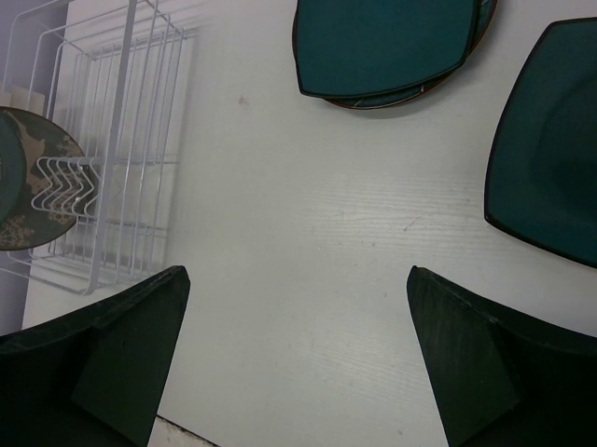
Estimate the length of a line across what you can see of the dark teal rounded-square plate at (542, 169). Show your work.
Physical size ~ 16.6 cm
Edges: (541, 35), (541, 247)
Apparent size = 247 - 35 = 212 px
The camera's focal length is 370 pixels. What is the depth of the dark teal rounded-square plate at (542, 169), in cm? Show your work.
Depth = focal length * physical size / apparent size = 370 * 16.6 / 212 = 29.0 cm
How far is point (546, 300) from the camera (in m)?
0.298
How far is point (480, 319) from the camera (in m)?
0.087
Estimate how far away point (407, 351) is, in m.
0.349
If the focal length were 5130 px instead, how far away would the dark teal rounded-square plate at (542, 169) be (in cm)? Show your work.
Depth = focal length * physical size / apparent size = 5130 * 16.6 / 212 = 401.7 cm
